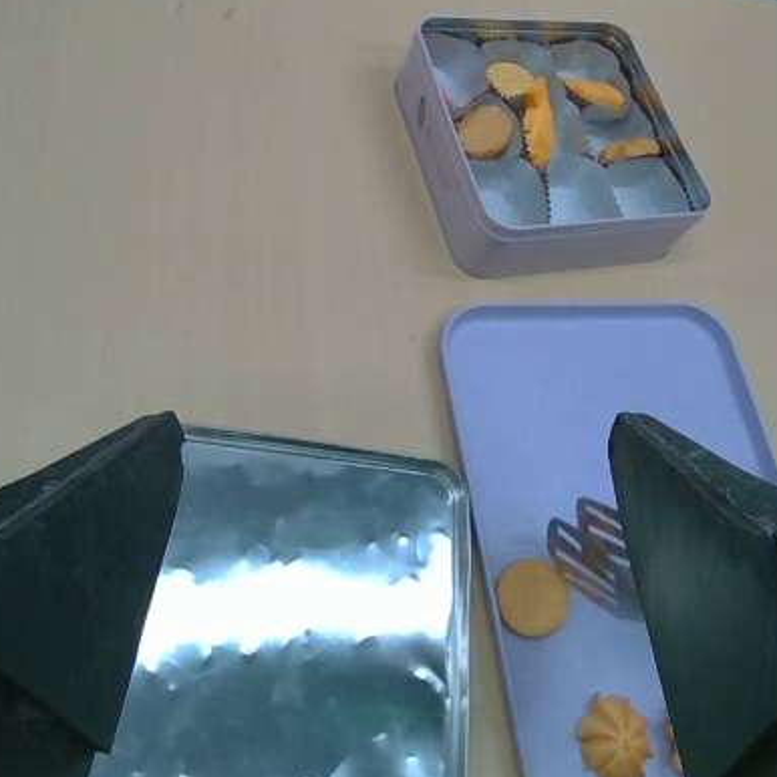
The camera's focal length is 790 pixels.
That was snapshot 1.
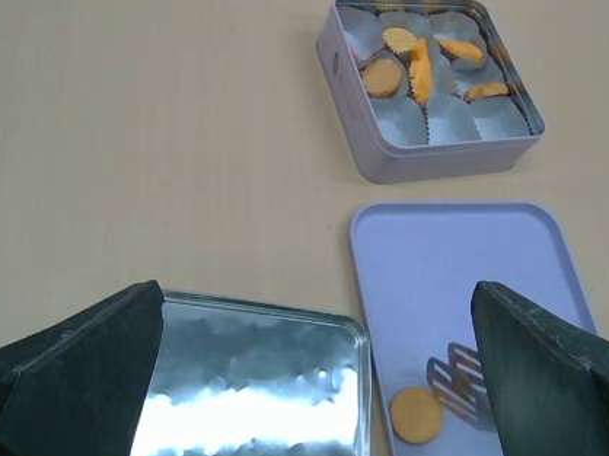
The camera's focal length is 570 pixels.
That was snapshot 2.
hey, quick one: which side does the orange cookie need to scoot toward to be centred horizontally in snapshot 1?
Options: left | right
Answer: left
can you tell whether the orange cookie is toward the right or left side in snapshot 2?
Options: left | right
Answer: right
